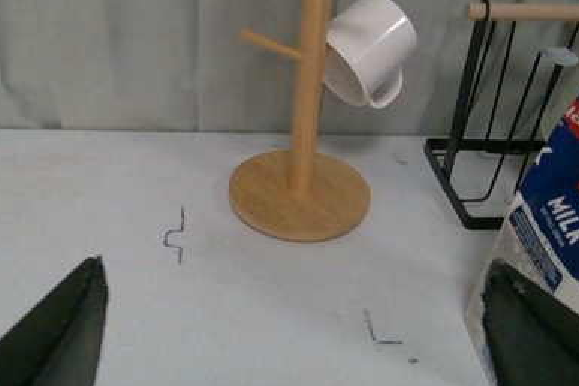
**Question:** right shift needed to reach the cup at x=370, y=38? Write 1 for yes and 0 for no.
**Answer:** 1

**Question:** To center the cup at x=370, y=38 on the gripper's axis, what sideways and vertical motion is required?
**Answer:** right by 0.102m, down by 0.096m

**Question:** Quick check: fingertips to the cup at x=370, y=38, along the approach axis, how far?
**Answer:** 0.365m

